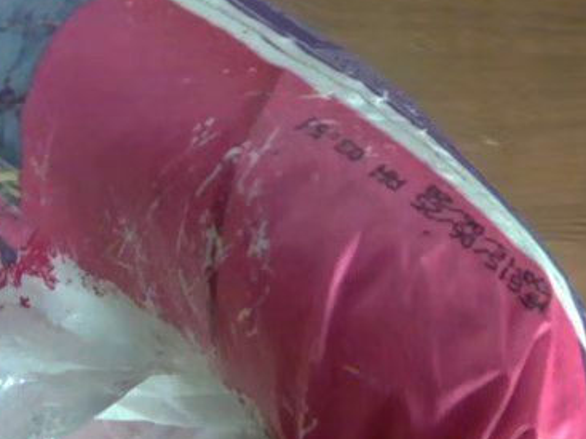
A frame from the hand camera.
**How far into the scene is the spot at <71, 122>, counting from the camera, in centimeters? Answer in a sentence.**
I'd estimate 10.1 centimeters.

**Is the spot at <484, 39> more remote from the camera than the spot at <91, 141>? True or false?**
true

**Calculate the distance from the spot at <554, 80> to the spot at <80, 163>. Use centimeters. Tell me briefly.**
About 30.3 centimeters apart.

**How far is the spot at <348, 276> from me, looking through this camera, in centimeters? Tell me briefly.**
Roughly 6.3 centimeters from the viewpoint.

